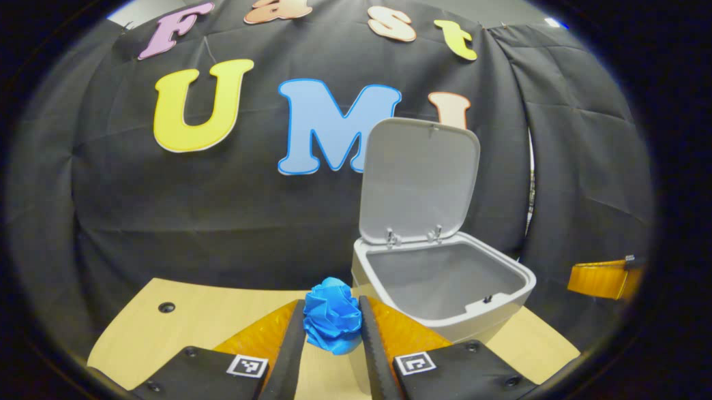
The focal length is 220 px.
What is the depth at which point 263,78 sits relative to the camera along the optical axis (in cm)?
52.9

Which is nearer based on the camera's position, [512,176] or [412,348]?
[412,348]

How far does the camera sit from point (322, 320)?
10.8cm

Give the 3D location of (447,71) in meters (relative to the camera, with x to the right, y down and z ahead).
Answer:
(0.345, -0.521, 0.607)

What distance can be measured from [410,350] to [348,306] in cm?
5.4

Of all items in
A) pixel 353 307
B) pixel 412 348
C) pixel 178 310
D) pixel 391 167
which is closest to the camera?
pixel 412 348

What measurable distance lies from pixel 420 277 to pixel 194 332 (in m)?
0.555

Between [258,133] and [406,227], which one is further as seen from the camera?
[258,133]

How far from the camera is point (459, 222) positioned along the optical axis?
0.393 m

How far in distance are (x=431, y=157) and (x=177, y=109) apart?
2.368 ft

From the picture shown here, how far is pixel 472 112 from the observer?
0.669 metres

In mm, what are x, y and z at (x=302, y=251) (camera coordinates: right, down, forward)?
(-168, 188, 661)

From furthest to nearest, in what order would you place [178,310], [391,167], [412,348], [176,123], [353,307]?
[176,123] > [178,310] > [391,167] > [353,307] > [412,348]

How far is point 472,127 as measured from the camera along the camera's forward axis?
676 mm

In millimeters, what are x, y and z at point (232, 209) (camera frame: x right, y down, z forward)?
(-365, 30, 572)

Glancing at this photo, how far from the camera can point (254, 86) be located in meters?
0.525

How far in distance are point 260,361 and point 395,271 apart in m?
0.339

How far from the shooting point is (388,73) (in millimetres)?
635

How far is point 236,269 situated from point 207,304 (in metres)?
0.177

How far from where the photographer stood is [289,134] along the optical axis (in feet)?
1.906

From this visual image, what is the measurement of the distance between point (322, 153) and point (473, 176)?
0.420 meters

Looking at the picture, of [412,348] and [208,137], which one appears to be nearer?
[412,348]

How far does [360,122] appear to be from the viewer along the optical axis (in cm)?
63.7
